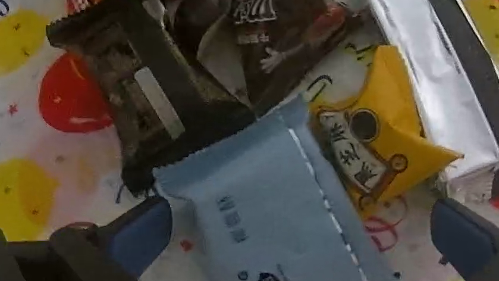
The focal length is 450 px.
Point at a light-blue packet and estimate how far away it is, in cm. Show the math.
Pixel: (278, 230)
Edge pixels: (207, 280), (351, 202)
Apparent span = √((351 - 207)² + (280 - 202)²) = 164 px
True span ≈ 5.5 cm
Distance = focal length · true span / apparent span = 450 · 5.5 / 164 = 15.1 cm
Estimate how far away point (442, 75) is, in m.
0.169
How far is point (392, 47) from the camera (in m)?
0.160
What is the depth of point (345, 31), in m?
0.188
